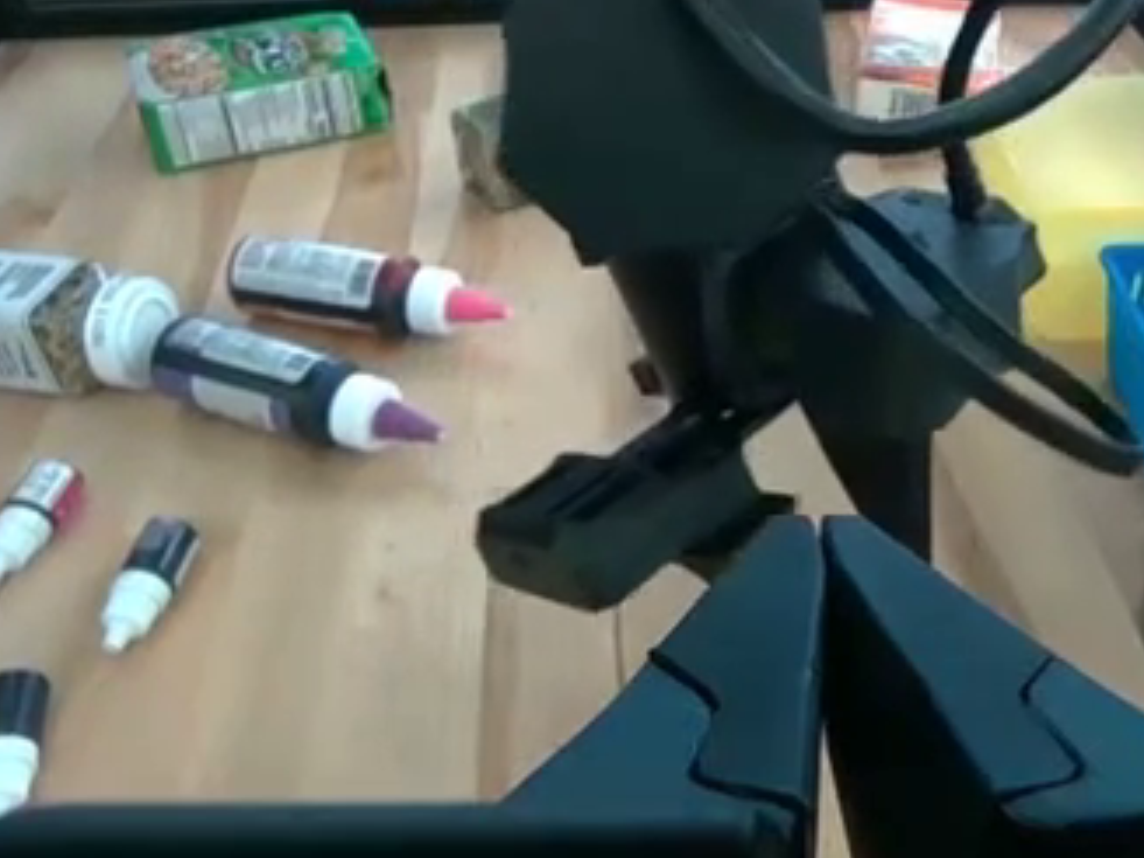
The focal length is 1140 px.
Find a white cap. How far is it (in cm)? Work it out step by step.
Location: (134, 302)
Opposite edges: (104, 379), (147, 279)
Size in the image = √((147 − 104)² + (379 − 279)²) = 109 px
Physical size ≈ 4.2 cm
Depth = focal length × physical size ÷ size in the image = 1140 × 4.2 ÷ 109 = 43.9 cm
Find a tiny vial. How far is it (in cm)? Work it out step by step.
Location: (166, 544)
Opposite edges: (110, 653), (181, 520)
Size in the image = √((181 − 110)² + (653 − 520)²) = 151 px
Physical size ≈ 4.8 cm
Depth = focal length × physical size ÷ size in the image = 1140 × 4.8 ÷ 151 = 36.2 cm
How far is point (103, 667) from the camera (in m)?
0.365
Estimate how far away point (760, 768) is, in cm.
6.1
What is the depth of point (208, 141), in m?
0.585
